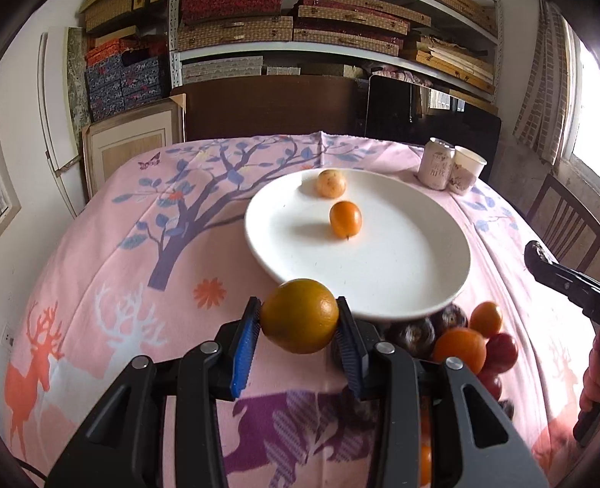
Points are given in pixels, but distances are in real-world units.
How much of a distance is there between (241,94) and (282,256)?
999 millimetres

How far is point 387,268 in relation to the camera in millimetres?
231

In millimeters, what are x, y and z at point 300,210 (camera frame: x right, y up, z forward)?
(0, 43, 298)

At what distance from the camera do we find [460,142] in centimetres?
102.1

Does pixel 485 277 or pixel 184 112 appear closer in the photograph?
pixel 485 277

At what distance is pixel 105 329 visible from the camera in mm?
154

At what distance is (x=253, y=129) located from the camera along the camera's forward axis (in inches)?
39.45

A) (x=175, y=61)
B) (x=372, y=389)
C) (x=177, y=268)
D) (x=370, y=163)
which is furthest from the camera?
(x=175, y=61)

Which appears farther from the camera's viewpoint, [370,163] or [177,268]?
[370,163]

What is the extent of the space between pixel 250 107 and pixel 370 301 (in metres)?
1.051

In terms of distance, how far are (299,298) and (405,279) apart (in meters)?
0.162

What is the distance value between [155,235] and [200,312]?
137mm

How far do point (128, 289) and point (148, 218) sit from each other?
125 mm

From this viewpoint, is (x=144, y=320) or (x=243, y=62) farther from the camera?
(x=243, y=62)

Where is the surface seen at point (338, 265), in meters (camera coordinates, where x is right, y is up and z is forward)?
(0.038, -0.021, 0.231)

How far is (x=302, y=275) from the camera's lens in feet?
0.707

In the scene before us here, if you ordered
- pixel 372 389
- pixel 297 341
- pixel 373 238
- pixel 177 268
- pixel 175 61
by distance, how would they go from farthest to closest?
pixel 175 61
pixel 373 238
pixel 177 268
pixel 297 341
pixel 372 389

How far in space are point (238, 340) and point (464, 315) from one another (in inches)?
8.10

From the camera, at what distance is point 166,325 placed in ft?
0.573

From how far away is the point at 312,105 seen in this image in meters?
0.967

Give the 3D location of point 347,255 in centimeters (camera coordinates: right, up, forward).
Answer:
(5.0, -1.2, 24.3)

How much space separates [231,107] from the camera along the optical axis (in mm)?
928

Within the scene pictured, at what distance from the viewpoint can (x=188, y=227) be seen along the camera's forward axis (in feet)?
0.895
